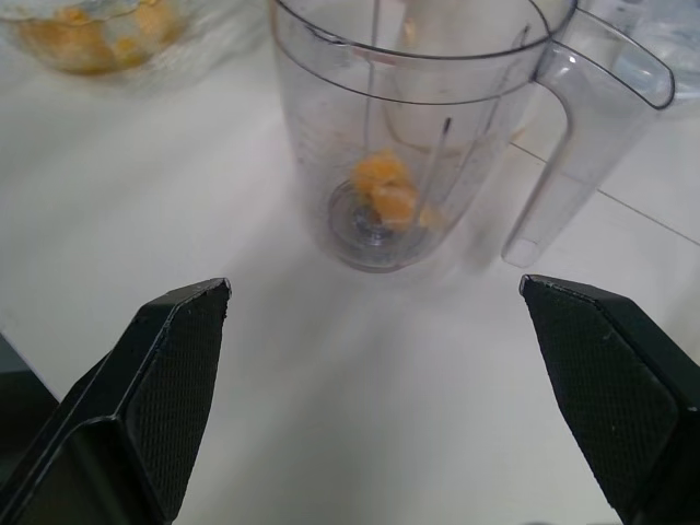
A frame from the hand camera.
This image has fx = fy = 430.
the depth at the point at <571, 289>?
8.4 cm
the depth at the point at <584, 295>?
7.9 cm
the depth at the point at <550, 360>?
8.9 cm
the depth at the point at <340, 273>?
30.3 cm
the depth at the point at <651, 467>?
6.1 cm
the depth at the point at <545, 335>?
9.2 cm
